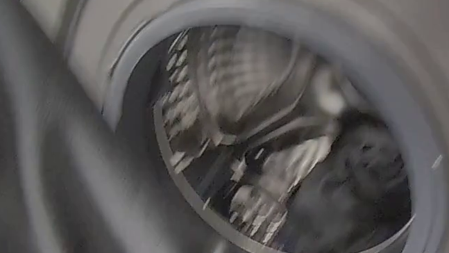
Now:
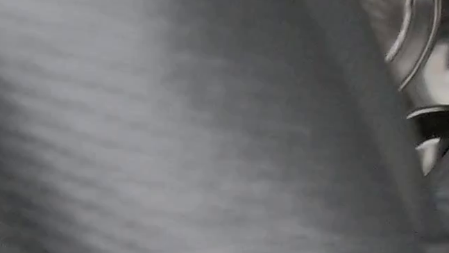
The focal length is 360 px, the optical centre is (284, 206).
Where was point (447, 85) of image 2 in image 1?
[332, 100]
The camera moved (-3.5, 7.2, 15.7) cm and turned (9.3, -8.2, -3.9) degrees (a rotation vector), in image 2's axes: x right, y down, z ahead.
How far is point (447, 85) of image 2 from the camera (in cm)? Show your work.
In image 1: (332, 100)
Lens distortion: too large to triangulate
Depth by eye ≈ 38.1 cm
